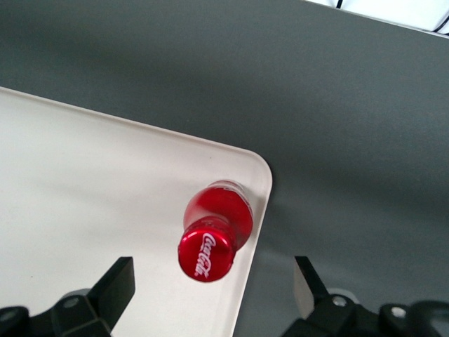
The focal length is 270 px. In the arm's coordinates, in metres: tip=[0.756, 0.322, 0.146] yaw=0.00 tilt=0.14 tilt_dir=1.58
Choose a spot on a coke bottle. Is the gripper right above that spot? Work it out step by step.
Coke bottle: at (214, 235)
Spot straight below the gripper: (210, 261)
Offset right in the image ≈ 0.004 m
Offset up in the image ≈ 0.020 m
Image right, in the arm's axes = (cos(yaw), sin(yaw)) = (cos(0.00), sin(0.00)) = (1.000, 0.000)
Image up, in the arm's axes = (-sin(yaw), cos(yaw)) = (0.000, 1.000)
Move = offset right · image right + offset up · image up = 0.004 · (1.000, 0.000) + 0.020 · (0.000, 1.000) = (0.004, 0.020) m
Target = tip + move = (0.756, 0.322) + (0.004, 0.020) = (0.760, 0.342) m
Length of the move = √(0.004² + 0.020²) = 0.02040 m
Lined up (within 0.02 m)? 0.02040 ≥ 0.02, so no
